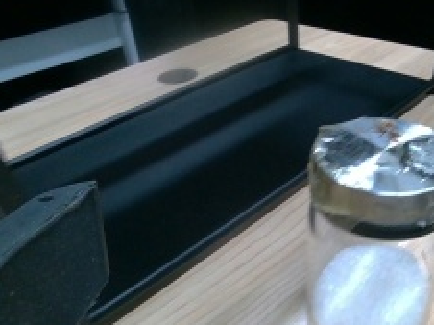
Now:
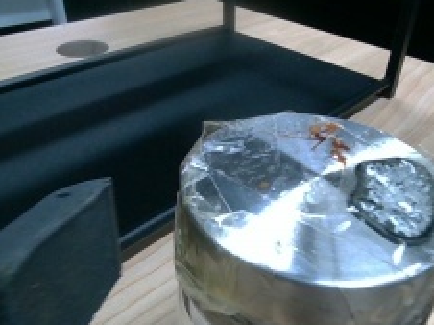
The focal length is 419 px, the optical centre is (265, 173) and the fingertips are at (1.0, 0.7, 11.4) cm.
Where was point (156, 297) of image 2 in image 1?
[273, 249]
